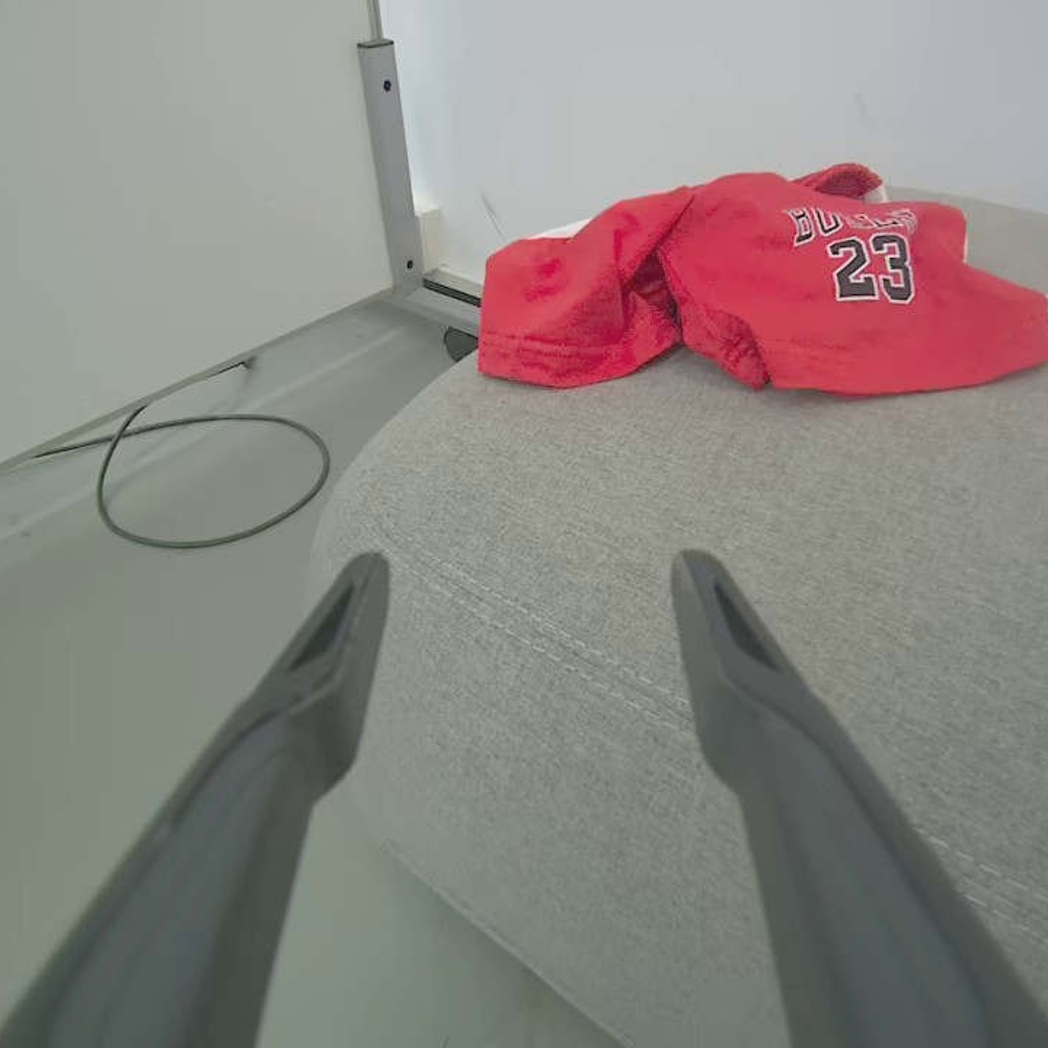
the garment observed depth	28.0 cm
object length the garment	21.9 cm
